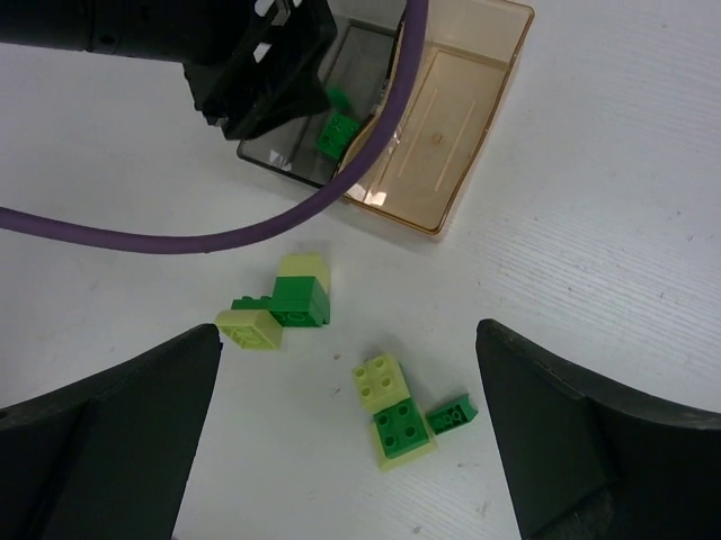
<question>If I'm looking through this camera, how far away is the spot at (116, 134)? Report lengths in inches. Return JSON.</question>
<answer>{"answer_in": 16.9}</answer>
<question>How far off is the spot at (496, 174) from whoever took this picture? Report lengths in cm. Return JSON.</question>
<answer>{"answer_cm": 34.1}</answer>
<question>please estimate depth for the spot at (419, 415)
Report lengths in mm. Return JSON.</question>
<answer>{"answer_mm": 315}</answer>
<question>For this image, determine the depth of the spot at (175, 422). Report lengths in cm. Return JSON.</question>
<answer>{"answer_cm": 11.3}</answer>
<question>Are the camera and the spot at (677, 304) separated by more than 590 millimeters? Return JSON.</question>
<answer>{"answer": false}</answer>
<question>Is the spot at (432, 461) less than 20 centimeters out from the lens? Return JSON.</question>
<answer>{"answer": false}</answer>
